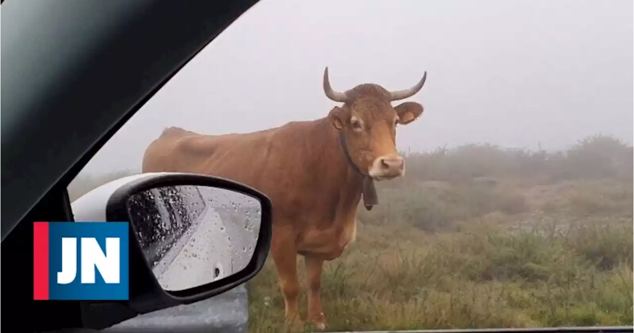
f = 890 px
- measured depth of the side mirror glass (cm): 132
- distance between the side mirror glass @ (194, 232) and the black mirror housing @ (138, 262) (cm): 34
- nearer of the surface at (209, 230) and the black mirror housing: black mirror housing
